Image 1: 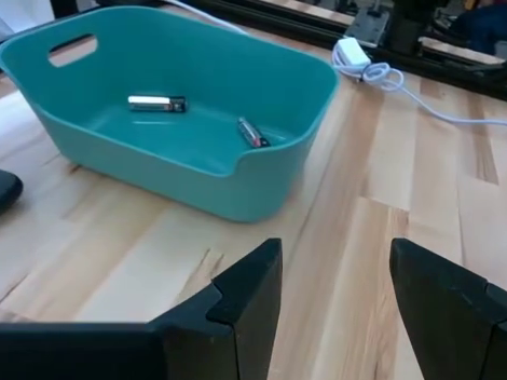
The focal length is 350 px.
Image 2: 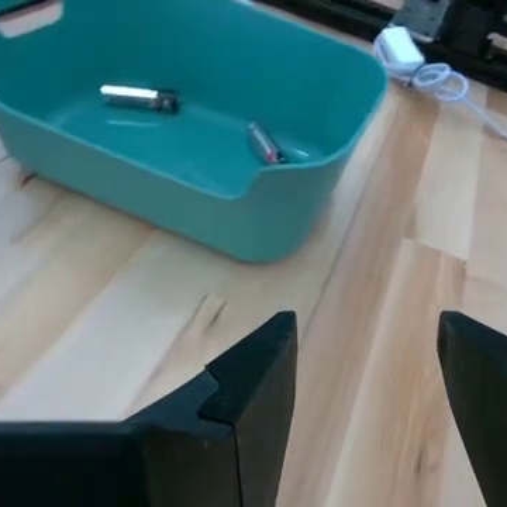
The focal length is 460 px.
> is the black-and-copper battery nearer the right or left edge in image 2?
left
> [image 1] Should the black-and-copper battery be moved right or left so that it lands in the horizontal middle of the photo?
right
